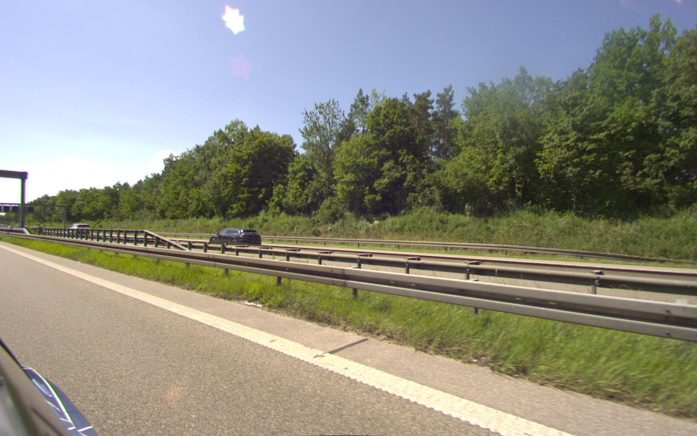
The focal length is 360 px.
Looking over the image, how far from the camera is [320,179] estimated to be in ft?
147

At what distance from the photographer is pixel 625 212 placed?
24912 mm

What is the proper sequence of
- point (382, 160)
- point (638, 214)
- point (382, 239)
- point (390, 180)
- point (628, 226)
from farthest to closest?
point (382, 160) → point (390, 180) → point (382, 239) → point (638, 214) → point (628, 226)

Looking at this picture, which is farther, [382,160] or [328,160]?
[328,160]

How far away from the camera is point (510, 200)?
118 feet

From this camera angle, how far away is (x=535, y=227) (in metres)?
25.3

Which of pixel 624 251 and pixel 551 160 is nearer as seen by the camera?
pixel 624 251

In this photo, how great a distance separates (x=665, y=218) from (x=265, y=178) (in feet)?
147

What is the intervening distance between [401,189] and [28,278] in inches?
1187

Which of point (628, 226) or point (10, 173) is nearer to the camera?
point (628, 226)

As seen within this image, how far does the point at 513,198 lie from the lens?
31.5 meters

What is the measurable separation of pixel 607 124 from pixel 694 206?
7.07 m

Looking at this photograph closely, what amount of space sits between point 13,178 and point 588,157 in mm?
51586

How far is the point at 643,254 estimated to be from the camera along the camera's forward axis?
66.1 ft

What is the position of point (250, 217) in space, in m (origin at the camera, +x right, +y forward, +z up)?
(-13.40, 52.21, -0.03)

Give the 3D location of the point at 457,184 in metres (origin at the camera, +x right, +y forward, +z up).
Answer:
(9.47, 29.86, 2.57)

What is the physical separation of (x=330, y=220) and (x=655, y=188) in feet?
89.5

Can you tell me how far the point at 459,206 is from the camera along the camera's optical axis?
3308cm

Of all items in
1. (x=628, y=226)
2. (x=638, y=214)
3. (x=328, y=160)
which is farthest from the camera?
(x=328, y=160)

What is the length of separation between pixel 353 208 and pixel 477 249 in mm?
21512

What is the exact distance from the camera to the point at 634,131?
24.1 metres

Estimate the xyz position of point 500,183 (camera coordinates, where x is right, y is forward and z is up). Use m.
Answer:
(14.15, 32.48, 2.93)

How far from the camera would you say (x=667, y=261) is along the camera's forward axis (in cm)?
1742
